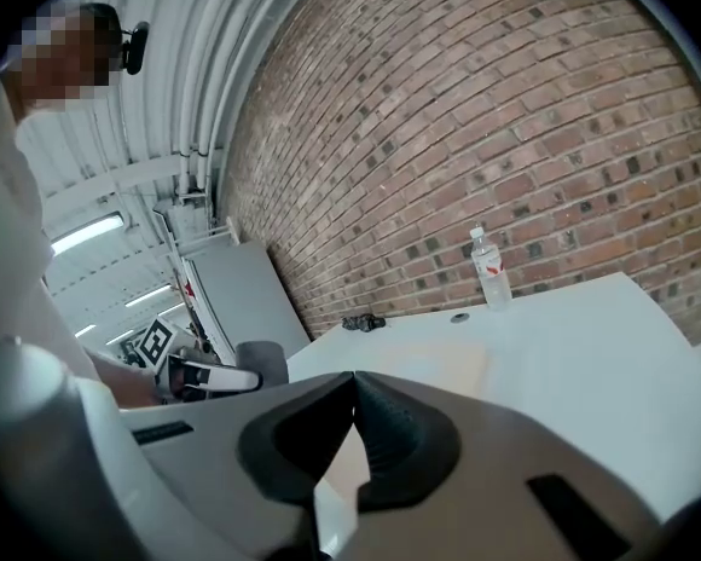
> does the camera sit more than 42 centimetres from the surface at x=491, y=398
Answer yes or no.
no
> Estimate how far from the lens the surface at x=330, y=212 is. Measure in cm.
approx. 80.9 centimetres
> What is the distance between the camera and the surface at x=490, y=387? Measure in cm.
approx. 23.9 centimetres
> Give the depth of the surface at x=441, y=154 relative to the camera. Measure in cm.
approx. 43.4 centimetres
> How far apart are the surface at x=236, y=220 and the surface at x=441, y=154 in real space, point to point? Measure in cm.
approx. 197.9 centimetres
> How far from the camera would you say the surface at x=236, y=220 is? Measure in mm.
approx. 1719 millimetres
